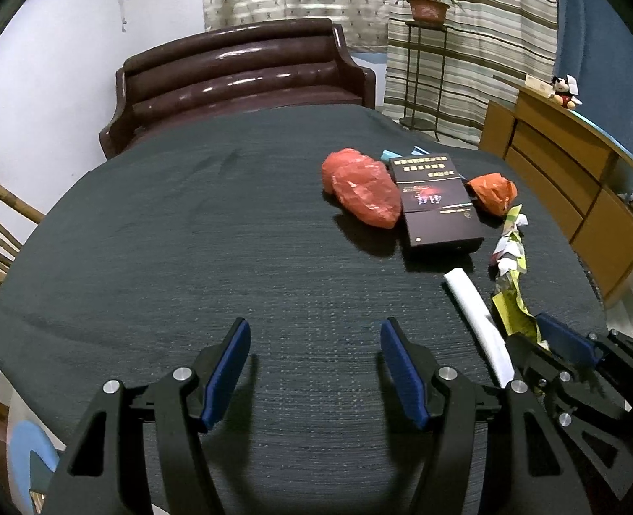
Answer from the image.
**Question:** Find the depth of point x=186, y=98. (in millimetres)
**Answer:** 1402 mm

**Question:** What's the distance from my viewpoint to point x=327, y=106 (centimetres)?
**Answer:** 48.2 cm

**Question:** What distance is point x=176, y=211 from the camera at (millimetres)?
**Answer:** 222 mm

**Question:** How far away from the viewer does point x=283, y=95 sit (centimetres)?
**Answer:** 150.4 cm

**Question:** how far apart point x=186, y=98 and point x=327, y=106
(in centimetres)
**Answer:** 154.8 cm

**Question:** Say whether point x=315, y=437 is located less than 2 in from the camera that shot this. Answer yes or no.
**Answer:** No

